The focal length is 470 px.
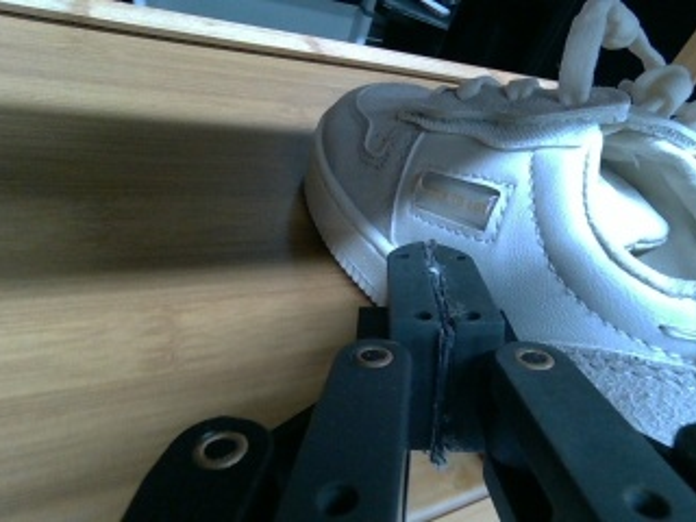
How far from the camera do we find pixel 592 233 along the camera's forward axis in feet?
0.39

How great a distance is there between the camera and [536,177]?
112mm

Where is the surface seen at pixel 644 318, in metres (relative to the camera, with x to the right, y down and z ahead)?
(0.069, 0.014, 0.105)

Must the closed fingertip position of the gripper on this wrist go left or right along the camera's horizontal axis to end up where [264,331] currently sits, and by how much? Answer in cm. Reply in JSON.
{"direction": "left", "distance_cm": 4.0}

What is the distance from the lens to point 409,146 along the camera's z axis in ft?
0.41

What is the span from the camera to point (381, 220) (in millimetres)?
122

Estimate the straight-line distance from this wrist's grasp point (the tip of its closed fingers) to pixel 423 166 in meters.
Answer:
0.03

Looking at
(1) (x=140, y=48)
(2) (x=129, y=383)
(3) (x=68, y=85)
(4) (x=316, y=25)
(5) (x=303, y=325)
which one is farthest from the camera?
(4) (x=316, y=25)

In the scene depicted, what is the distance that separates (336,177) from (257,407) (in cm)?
6.6

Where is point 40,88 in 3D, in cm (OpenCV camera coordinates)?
(-10.1, -5.7, 16.4)

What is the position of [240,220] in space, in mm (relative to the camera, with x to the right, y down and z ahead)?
(-32, -12, 147)

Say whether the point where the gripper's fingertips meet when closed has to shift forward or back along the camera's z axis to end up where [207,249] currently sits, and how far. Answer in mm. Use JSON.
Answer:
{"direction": "forward", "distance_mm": 23}

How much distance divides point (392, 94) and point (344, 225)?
51 mm

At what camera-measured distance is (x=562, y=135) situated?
10.8cm

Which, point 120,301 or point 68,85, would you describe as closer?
point 120,301

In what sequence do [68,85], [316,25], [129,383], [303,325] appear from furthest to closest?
[316,25] > [68,85] > [303,325] > [129,383]

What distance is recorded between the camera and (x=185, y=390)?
0.10 meters

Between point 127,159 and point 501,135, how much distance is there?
11.2 cm

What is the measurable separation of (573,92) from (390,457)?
11.5cm

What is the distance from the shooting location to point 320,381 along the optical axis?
11.6cm

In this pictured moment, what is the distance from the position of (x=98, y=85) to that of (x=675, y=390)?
196mm

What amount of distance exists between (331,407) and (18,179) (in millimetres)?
121

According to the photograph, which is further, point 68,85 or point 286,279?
point 68,85

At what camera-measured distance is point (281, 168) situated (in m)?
0.17

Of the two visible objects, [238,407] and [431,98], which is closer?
[238,407]

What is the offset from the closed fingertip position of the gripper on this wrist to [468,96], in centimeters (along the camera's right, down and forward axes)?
(1.5, -5.4, 1.8)

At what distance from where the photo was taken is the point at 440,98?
0.13 m
